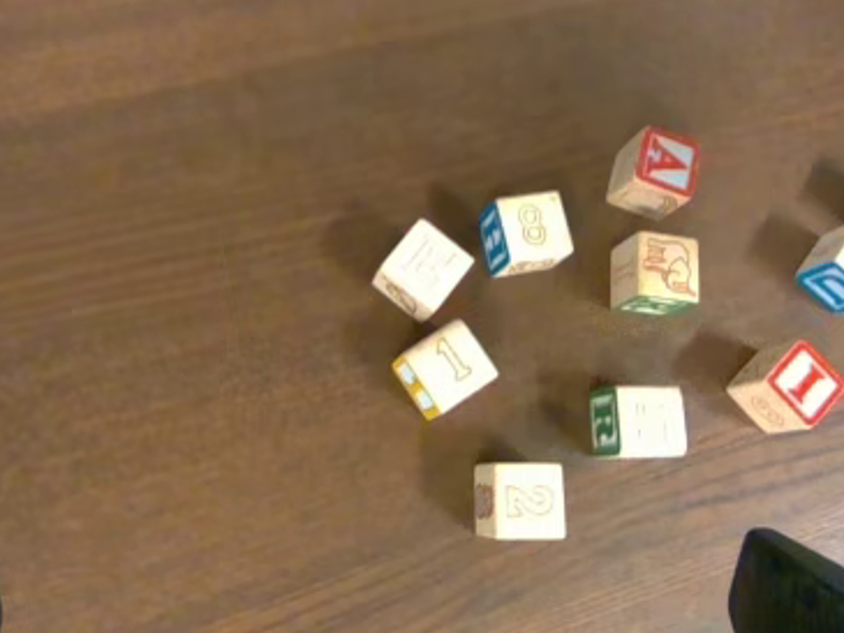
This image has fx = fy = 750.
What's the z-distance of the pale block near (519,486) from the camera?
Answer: About 30.9 cm.
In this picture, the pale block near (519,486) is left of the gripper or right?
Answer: Right.
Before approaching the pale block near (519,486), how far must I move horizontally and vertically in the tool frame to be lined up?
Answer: Right by 6.2 cm; down by 12.9 cm.
